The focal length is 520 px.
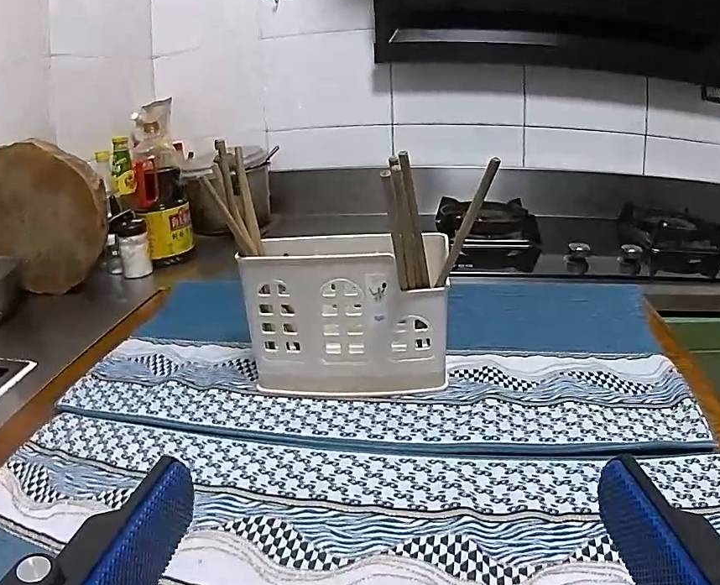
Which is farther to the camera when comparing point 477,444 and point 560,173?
point 560,173

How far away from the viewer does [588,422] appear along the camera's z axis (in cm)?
41.8

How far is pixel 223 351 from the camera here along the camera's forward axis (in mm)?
603

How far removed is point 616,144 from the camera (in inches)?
46.02

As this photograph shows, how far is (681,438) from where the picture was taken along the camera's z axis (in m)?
0.38

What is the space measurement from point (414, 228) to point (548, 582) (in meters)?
0.28

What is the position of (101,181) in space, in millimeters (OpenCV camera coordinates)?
(-480, -208, 859)

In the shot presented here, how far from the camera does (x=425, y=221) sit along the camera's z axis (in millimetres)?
1203

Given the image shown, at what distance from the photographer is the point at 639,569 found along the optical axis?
8.0 centimetres

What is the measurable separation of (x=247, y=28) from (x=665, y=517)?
1.38 m

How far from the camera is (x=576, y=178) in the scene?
119.5 centimetres

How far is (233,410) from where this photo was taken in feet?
1.59

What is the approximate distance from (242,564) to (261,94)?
1190mm

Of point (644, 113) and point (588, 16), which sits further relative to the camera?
point (644, 113)

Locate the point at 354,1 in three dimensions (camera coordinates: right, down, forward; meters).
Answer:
(-0.023, -0.722, 1.139)

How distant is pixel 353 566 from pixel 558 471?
18.3 cm

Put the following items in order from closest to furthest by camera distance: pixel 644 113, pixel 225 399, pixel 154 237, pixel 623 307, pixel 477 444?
1. pixel 477 444
2. pixel 225 399
3. pixel 623 307
4. pixel 154 237
5. pixel 644 113
